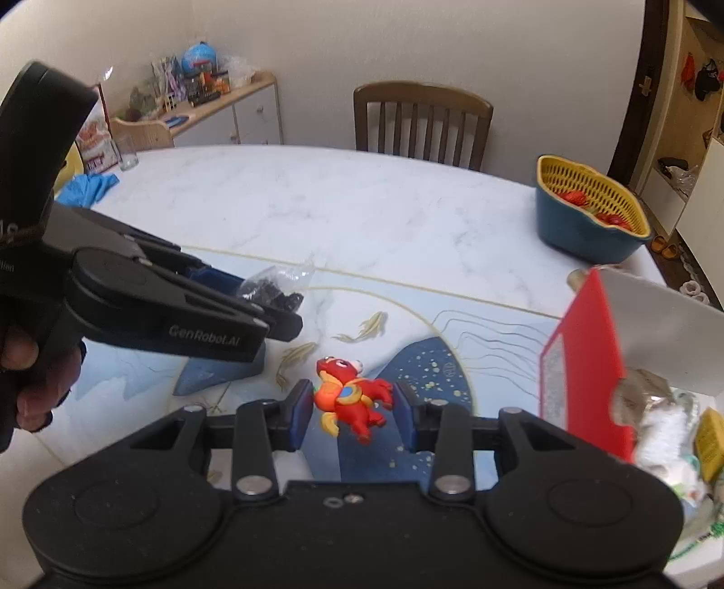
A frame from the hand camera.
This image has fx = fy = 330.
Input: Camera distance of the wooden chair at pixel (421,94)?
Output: around 919mm
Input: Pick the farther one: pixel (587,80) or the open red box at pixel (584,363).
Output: pixel (587,80)
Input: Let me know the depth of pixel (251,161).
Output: around 548mm
